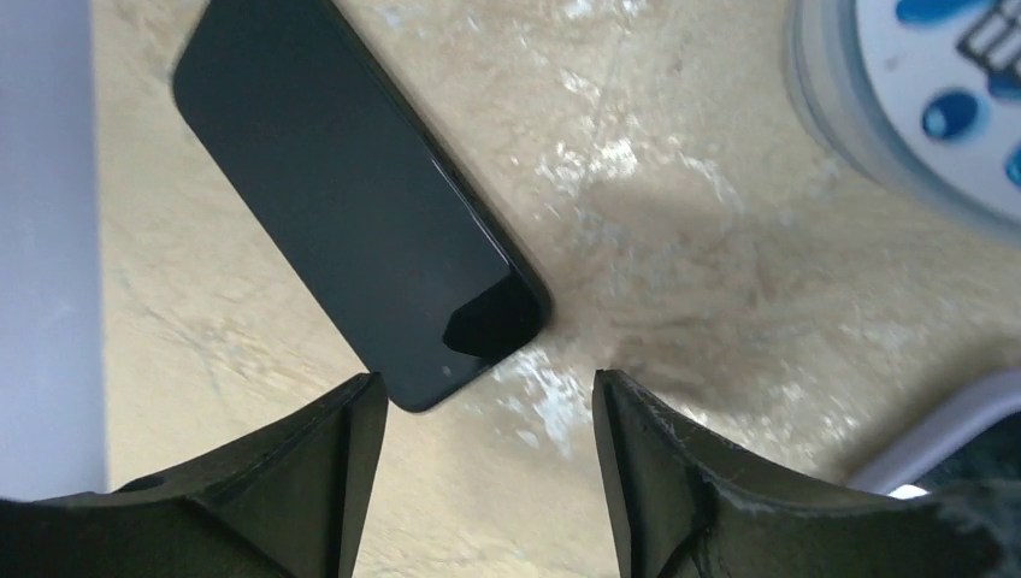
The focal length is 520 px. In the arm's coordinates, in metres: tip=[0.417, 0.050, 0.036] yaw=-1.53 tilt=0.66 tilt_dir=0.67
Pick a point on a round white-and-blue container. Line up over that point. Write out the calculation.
Round white-and-blue container: at (916, 98)
Going straight down, the gripper lands at: (510, 363)
Gap right in the picture ≈ 0.076 m
Gap up in the picture ≈ 0.073 m
Picture right, in the arm's axes = (cos(yaw), sin(yaw)) = (cos(-1.53), sin(-1.53)) = (0.041, -0.999)
Picture up, in the arm's axes = (-sin(yaw), cos(yaw)) = (0.999, 0.041)
Move = gap right × picture right + gap up × picture up = 0.076 × (0.041, -0.999) + 0.073 × (0.999, 0.041) = (0.076, -0.073) m
Goal = tip + move = (0.417, 0.050) + (0.076, -0.073) = (0.493, -0.023) m
Distance to move = √(0.076² + (-0.073)²) = 0.105 m
Lined up already (within 0.02 m)? 0.105 ≥ 0.02, so no
